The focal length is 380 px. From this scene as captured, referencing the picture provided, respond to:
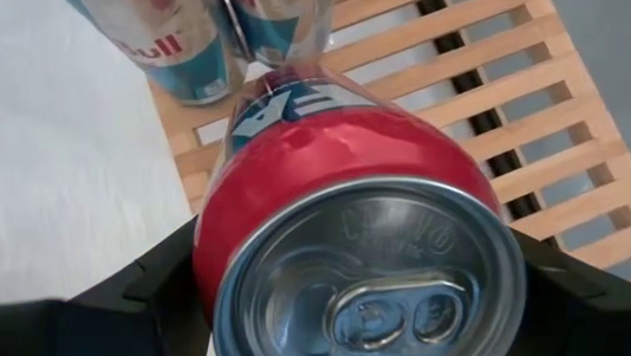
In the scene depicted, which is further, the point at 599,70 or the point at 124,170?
the point at 599,70

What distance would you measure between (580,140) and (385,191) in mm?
224

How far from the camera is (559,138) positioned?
232 millimetres

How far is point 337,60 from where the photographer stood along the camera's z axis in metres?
0.232

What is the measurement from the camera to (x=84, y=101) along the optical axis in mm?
400

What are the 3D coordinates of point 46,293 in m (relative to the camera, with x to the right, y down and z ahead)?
(-0.270, 0.116, 0.372)

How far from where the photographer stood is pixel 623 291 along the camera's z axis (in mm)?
66

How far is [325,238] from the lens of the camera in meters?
0.067

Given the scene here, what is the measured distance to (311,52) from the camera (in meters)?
0.211

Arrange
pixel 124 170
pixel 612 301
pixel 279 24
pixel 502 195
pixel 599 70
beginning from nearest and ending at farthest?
1. pixel 612 301
2. pixel 279 24
3. pixel 502 195
4. pixel 124 170
5. pixel 599 70

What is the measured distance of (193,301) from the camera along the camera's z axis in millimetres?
75

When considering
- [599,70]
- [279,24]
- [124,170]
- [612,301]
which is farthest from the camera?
[599,70]

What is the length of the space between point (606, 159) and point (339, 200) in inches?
9.22

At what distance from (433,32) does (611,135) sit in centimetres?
12.2

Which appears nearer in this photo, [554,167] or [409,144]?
[409,144]

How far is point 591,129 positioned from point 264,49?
0.198 meters

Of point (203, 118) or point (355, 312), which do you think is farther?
point (203, 118)

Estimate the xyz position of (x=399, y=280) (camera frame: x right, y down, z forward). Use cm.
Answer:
(1.5, 1.8, 6.9)

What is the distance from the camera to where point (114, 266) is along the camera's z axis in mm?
377

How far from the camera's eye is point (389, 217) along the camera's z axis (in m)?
0.067

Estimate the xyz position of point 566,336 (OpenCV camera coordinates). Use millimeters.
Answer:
(40, 25, 62)

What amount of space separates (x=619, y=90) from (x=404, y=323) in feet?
4.813

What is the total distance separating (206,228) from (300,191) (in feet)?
0.077
